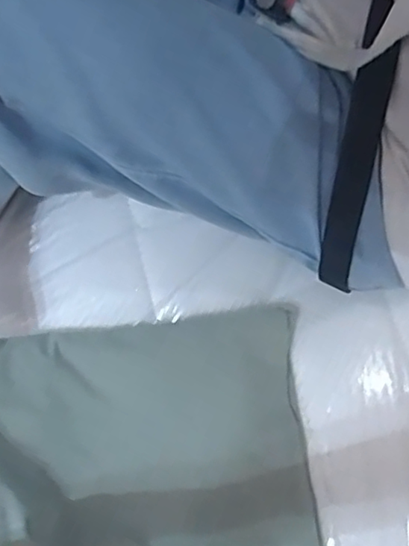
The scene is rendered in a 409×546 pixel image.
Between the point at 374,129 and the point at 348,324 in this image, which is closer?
the point at 374,129

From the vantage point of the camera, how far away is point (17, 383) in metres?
0.433

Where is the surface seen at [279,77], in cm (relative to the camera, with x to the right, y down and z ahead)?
(4.7, -12.5, 38.9)

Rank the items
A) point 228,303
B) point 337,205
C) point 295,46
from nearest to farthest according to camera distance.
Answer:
point 295,46, point 337,205, point 228,303

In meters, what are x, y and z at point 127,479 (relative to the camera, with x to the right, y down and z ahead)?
(-0.060, 0.161, 0.450)

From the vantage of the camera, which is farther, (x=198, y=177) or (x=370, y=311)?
(x=370, y=311)

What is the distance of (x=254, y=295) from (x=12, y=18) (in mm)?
305

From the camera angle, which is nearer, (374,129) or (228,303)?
(374,129)

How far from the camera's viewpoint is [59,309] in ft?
1.620

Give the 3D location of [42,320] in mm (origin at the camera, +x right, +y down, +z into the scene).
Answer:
(-138, 41, 490)

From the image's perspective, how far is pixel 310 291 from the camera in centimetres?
53.2

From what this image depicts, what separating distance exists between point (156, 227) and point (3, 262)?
0.455ft

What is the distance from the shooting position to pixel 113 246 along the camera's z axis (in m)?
0.512

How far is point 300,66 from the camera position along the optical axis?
39.5cm

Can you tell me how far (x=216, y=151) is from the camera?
15.66 inches

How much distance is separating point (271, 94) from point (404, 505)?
0.338 metres

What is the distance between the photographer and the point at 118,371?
45.9 centimetres

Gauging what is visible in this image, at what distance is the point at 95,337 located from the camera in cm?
46.2

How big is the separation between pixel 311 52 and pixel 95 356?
267mm

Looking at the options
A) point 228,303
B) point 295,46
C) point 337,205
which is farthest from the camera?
point 228,303

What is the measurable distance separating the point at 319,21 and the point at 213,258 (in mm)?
210

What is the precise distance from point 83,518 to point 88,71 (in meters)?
0.318

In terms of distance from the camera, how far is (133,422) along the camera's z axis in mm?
457
